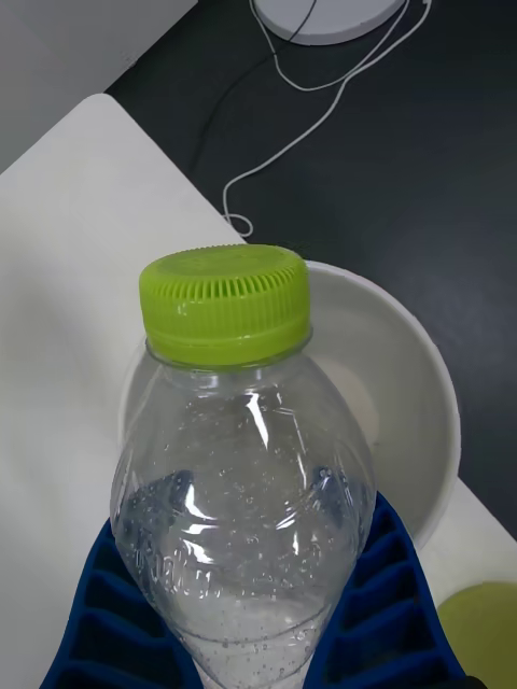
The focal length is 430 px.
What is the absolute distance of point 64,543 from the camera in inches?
20.19

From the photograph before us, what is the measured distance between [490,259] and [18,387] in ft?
3.923

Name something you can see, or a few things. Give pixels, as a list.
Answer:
- plastic bottle [242,474]

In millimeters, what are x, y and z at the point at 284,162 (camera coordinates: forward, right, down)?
(1381, 101, -609)

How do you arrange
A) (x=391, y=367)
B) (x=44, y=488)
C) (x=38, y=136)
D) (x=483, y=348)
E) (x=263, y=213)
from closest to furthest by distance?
(x=391, y=367)
(x=44, y=488)
(x=483, y=348)
(x=263, y=213)
(x=38, y=136)

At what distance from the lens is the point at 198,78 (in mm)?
1531

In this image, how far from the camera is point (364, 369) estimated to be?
40.7 cm

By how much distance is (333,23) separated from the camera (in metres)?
1.401

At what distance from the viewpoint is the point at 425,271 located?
1212 mm

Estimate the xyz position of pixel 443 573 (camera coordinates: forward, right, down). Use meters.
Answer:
(0.419, 0.189, 0.226)

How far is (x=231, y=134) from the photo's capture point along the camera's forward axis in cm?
144.9

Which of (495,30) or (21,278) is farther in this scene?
(495,30)

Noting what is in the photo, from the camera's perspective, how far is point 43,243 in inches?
23.78

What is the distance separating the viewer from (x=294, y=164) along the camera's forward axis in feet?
4.498

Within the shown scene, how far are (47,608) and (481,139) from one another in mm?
1524

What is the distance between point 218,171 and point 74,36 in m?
0.637

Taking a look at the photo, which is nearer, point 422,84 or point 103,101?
point 103,101

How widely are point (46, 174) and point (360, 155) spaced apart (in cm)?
101.5
